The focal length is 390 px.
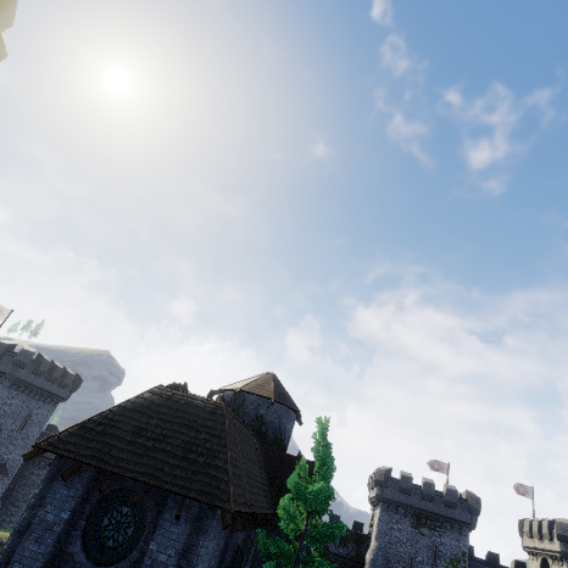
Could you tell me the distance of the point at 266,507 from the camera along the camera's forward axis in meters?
20.7

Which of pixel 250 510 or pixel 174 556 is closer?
pixel 174 556

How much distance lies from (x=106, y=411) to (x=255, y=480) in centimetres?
763

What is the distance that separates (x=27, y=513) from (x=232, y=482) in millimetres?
6404

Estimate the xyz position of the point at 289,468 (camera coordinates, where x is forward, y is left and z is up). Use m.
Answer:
(25.80, -0.62, -11.41)

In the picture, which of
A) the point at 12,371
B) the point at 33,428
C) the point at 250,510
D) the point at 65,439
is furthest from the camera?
the point at 33,428

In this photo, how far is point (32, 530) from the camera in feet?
45.1

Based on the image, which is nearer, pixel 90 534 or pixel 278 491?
pixel 90 534

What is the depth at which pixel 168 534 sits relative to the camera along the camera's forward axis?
43.2 feet

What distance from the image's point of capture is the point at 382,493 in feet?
149

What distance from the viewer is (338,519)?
51.3 metres

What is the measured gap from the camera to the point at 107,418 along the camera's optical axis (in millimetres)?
15813

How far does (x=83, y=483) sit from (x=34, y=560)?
2.11 meters

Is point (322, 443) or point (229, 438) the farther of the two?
point (322, 443)

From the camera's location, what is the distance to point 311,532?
630 inches

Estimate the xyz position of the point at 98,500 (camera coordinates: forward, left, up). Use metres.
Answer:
(14.19, 5.88, -6.92)

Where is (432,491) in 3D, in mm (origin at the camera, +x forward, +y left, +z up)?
(44465, -17025, -23037)

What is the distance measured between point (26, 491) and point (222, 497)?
174ft

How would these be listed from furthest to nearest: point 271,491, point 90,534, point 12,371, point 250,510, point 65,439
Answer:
point 12,371, point 271,491, point 250,510, point 65,439, point 90,534

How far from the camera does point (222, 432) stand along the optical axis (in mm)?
15499

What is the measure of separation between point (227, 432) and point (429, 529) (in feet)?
130

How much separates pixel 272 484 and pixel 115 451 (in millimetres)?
12928

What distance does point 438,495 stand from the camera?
4458cm
